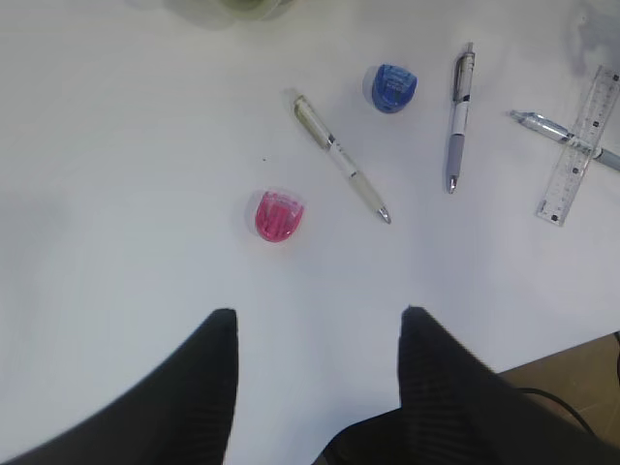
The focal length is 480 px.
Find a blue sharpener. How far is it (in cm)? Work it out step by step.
Location: (394, 84)
Edges: (385, 112), (400, 67)
Size in the image = sqrt((400 - 385)^2 + (112 - 67)^2) = 47 px
Physical size ≈ 4.2 cm
Depth = focal length * physical size / size in the image = 480 * 4.2 / 47 = 42.9 cm
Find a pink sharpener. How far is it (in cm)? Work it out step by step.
Location: (281, 210)
Edges: (258, 210), (298, 223)
Size in the image = sqrt((298 - 258)^2 + (223 - 210)^2) = 42 px
Physical size ≈ 3.6 cm
Depth = focal length * physical size / size in the image = 480 * 3.6 / 42 = 41.1 cm
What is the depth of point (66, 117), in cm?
40.0
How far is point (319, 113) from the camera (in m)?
0.434
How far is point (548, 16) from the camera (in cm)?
48.5
